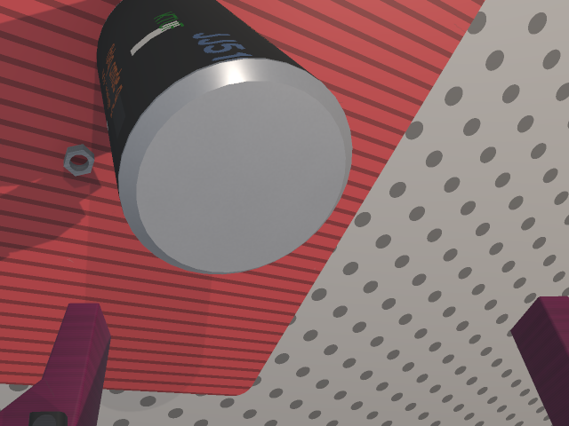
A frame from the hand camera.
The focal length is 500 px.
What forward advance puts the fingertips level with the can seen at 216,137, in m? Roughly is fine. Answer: Around 0.03 m to go.
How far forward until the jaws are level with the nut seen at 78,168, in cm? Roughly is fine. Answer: 12 cm from the fingertips.
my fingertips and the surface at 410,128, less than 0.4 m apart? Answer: Yes.
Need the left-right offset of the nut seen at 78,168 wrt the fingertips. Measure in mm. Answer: It's 94 mm to the left.
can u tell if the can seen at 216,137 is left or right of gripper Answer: I'd say left.
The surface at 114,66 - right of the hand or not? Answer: No.
